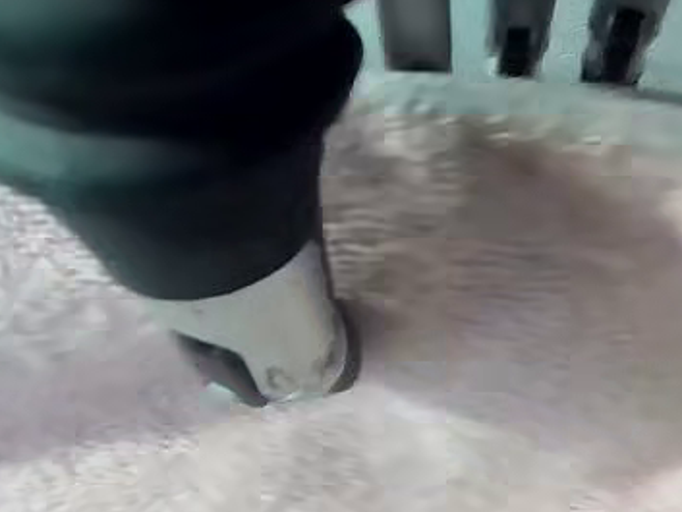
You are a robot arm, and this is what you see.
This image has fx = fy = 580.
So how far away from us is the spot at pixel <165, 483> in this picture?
12.1cm.
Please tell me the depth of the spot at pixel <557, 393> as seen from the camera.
12.3cm.
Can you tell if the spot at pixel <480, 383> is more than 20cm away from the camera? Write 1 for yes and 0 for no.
0
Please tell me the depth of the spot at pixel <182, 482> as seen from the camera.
12.1cm.
